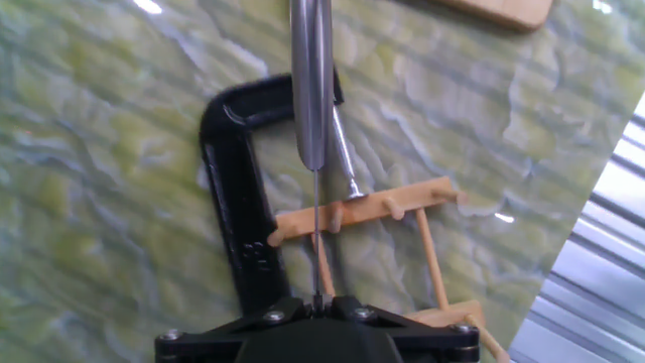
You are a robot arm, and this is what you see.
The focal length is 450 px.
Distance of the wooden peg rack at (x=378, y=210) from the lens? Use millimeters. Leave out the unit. 390
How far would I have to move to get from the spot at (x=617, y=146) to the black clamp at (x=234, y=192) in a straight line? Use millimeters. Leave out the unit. 340
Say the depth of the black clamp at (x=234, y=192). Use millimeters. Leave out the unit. 394
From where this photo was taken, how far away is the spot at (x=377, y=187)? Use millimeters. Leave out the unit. 407
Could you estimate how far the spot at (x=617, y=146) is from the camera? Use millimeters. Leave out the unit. 406
